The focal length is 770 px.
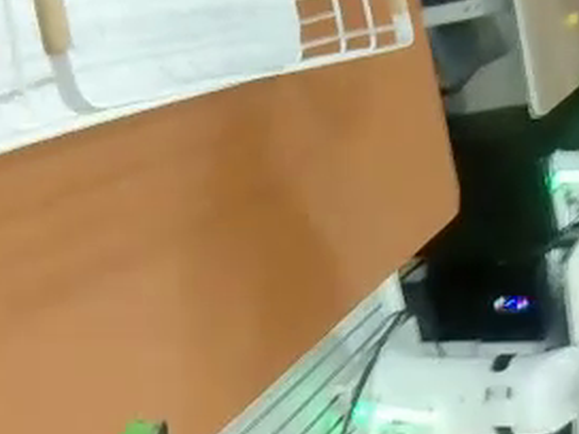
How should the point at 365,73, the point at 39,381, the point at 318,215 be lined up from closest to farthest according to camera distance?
the point at 39,381 → the point at 318,215 → the point at 365,73

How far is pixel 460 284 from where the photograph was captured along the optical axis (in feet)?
8.622

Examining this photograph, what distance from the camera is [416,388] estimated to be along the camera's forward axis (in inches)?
39.39

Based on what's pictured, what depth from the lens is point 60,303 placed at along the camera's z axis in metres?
0.499

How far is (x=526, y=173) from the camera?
6.428 ft

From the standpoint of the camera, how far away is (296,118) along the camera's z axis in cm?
76.6

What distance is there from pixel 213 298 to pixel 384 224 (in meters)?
0.332

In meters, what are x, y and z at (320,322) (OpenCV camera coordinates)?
(0.030, 0.106, 0.773)

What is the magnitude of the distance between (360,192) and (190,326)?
326mm

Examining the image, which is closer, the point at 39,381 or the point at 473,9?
the point at 39,381

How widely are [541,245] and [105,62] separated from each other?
1668mm

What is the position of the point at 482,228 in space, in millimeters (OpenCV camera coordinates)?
(543, 33, 2135)

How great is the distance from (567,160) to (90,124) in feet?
5.532

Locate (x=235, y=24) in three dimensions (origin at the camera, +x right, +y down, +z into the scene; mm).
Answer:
(-51, -174, 686)

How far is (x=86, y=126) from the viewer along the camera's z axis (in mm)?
514

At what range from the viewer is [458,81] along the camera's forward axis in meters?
2.508

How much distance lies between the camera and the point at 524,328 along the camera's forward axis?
8.645ft

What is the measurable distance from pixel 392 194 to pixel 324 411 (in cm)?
27.8

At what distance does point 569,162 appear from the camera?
195.9cm

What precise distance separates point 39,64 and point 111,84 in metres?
0.070

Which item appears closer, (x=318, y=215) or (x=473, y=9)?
(x=318, y=215)

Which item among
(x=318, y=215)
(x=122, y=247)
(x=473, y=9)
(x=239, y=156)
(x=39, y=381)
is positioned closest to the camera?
(x=39, y=381)

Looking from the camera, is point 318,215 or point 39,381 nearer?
point 39,381
